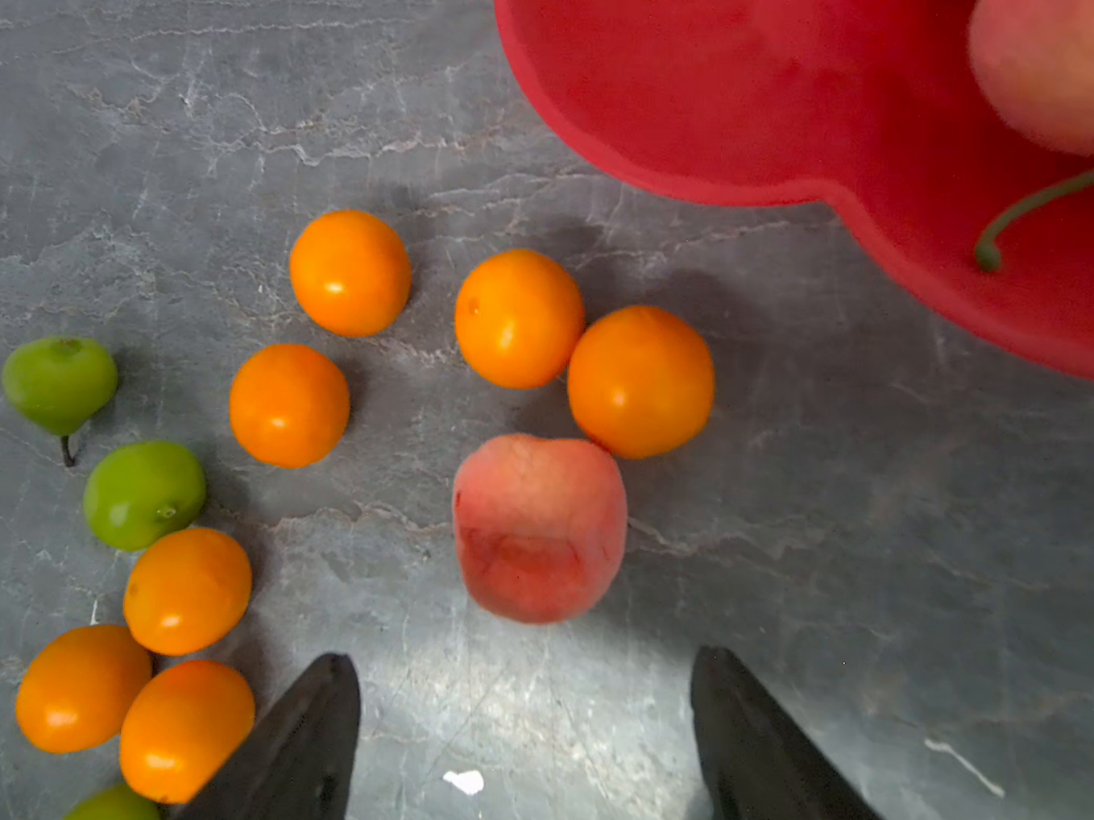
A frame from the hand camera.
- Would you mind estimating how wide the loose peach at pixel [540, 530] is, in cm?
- It measures about 3.7cm.
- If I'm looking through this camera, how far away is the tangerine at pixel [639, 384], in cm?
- 11.5cm from the camera.
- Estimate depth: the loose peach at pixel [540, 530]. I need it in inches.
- Somewhere near 4.3in.
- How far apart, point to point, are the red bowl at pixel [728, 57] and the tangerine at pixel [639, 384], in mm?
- Looks like 79mm.
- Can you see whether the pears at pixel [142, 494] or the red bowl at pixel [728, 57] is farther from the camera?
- The pears.
